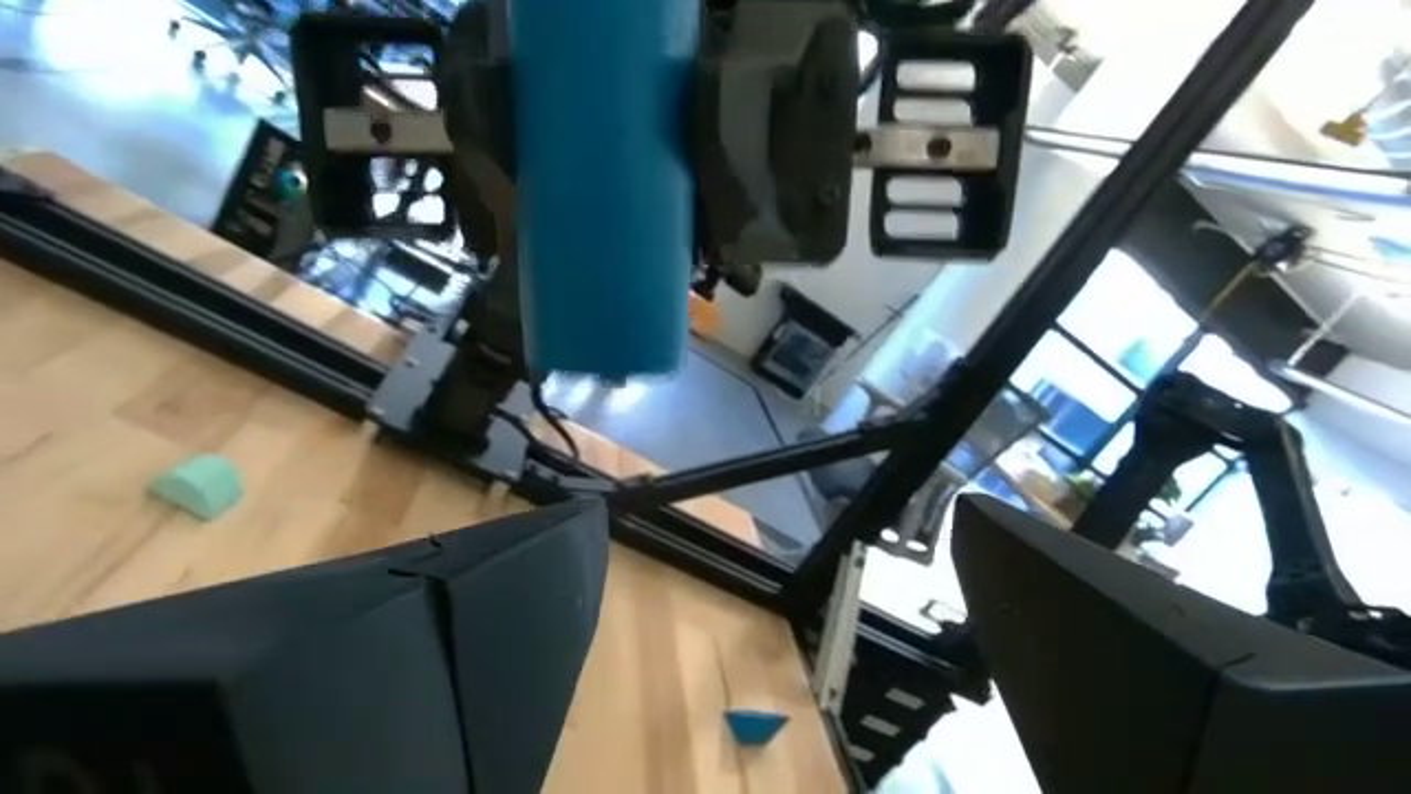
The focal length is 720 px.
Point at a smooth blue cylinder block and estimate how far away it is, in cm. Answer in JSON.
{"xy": [605, 51], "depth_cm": 10.2}
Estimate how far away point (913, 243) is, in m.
0.198
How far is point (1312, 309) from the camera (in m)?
4.009
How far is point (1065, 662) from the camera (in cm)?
7.8
